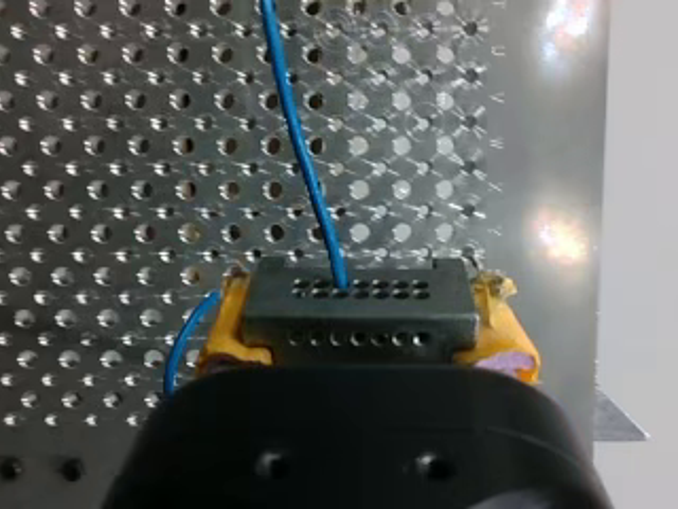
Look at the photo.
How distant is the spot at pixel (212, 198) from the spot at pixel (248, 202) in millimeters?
17 millimetres

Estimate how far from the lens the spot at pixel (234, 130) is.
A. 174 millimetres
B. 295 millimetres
B

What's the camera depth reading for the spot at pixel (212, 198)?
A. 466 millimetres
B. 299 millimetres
B

